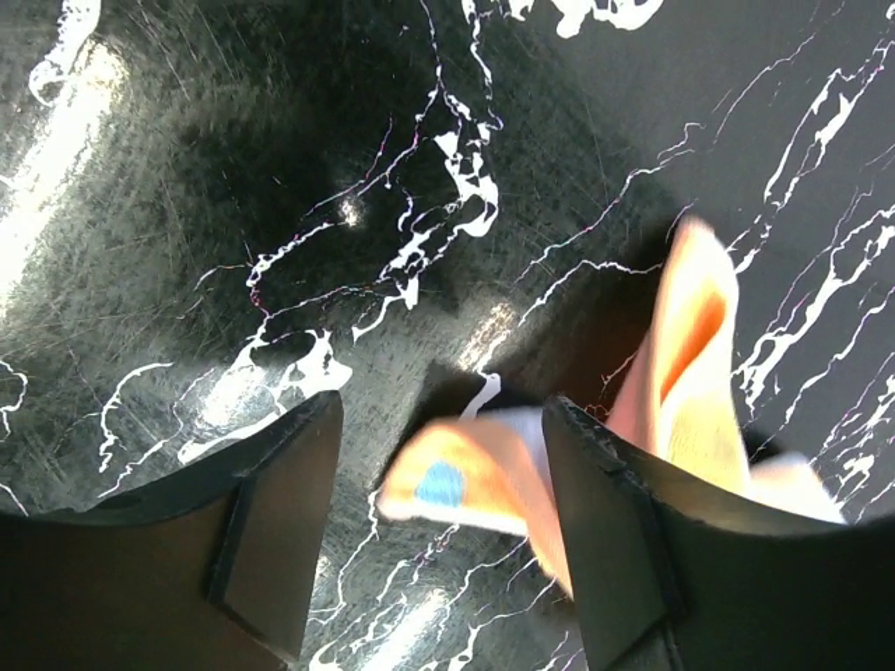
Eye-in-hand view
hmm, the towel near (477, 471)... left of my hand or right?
right

